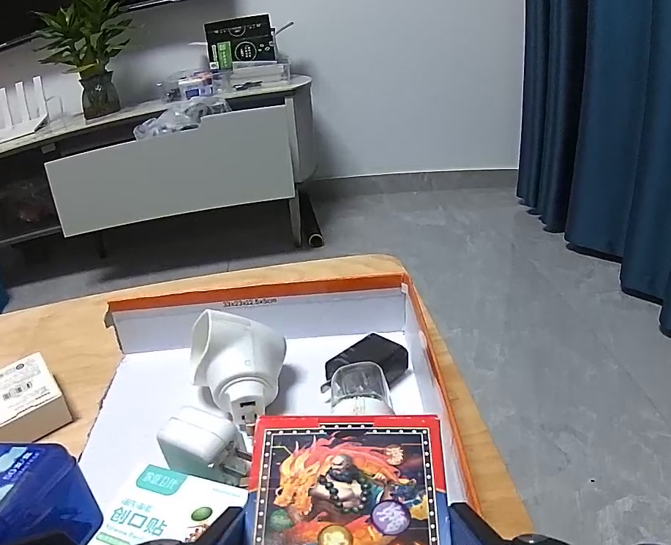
Say the depth of pixel (618, 128).
A: 8.8 ft B: 19.1 ft C: 4.0 ft
C
Let me know the depth of pixel (309, 404).
A: 1.1 ft B: 0.6 ft C: 2.0 ft
A
camera distance: pixel (245, 426) less than pixel (550, 126)?
A: No B: Yes
B
I need to know: is pixel (533, 309) over 6 ft from the camera?
A: No B: Yes
A
For the log: distance between pixel (550, 126) and pixel (603, 182)?
A: 0.9 ft B: 0.5 ft
A
What's the distance from my viewpoint to pixel (141, 113)?
A: 4.3 ft B: 2.2 ft
A
